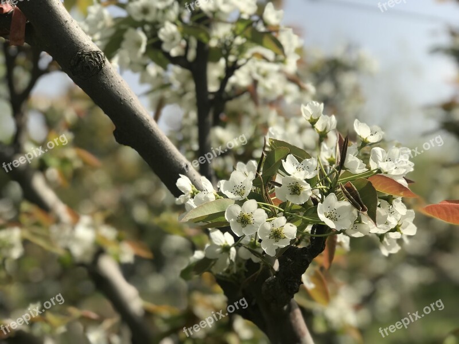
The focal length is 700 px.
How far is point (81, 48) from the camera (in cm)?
55.6
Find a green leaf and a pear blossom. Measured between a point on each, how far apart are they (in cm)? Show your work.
Green leaf: at (208, 211), depth ≈ 52.1 cm
Pear blossom: at (392, 162), depth ≈ 54.0 cm
Offset across the image ≈ 14.7 cm
Depth offset = 54.0 − 52.1 = 1.9 cm
Straight-line distance = √(offset across the image² + depth offset²) = √(14.7² + 1.9²) = 14.8 cm
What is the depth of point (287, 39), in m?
0.825
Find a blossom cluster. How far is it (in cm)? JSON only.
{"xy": [304, 194], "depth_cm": 52.2}
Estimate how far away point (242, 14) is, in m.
0.810
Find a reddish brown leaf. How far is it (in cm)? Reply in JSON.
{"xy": [391, 187], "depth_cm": 53.3}
